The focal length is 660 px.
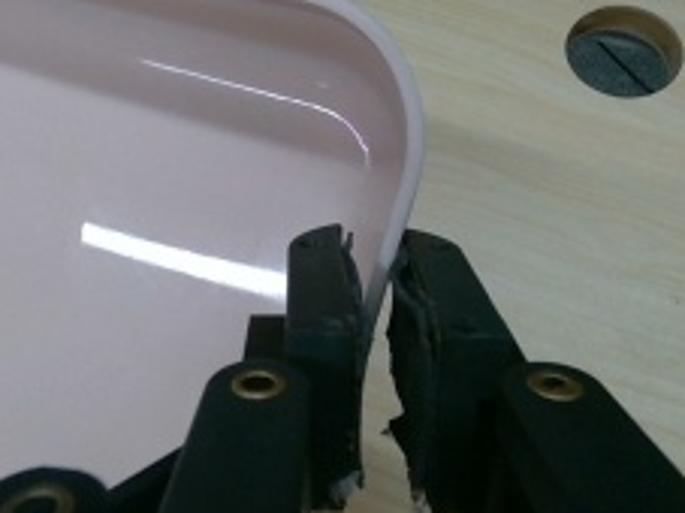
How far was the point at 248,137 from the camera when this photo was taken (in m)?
0.166

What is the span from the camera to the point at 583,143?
0.921 ft

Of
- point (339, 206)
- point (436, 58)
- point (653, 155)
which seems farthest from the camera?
point (436, 58)

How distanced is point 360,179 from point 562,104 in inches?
6.54

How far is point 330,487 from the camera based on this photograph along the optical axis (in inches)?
3.16

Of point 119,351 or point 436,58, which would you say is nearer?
point 119,351

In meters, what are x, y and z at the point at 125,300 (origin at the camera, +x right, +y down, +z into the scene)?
(-0.057, 0.011, 0.170)

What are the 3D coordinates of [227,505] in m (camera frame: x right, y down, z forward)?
(-0.010, 0.021, 0.055)

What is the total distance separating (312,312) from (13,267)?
0.129 metres

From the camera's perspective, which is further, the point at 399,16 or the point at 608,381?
the point at 399,16

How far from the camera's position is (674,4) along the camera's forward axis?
0.300m

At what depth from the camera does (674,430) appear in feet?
0.788

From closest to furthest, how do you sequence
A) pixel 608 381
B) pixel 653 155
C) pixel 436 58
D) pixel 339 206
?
pixel 339 206 < pixel 608 381 < pixel 653 155 < pixel 436 58

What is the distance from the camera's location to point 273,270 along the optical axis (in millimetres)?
163

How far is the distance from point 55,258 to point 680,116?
25.2 centimetres

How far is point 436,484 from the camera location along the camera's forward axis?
81 millimetres

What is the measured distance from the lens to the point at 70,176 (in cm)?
17.5

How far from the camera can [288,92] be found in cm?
16.0

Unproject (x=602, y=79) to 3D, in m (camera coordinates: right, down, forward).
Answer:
(0.115, -0.079, 0.295)

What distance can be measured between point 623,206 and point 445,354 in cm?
22.0

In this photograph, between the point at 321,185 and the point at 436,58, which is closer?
the point at 321,185

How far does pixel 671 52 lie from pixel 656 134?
4.6cm

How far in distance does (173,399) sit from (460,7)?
234 millimetres
